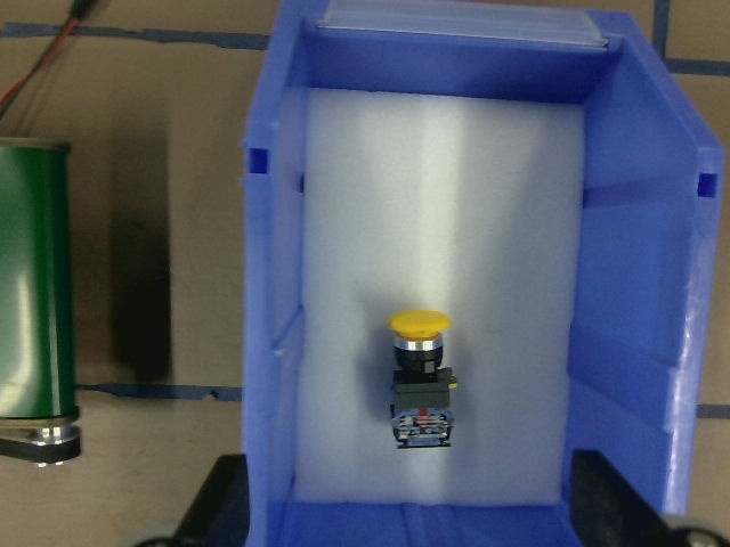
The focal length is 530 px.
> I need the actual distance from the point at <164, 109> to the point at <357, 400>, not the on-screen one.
Around 23.2 centimetres, point to point.
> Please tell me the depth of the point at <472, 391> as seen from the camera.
Roughly 34.2 centimetres.
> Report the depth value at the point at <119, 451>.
The depth is 37.7 centimetres.
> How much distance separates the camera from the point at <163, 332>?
36.9 centimetres, roughly.
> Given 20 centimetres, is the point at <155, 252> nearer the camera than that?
No
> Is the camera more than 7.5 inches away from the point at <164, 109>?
Yes
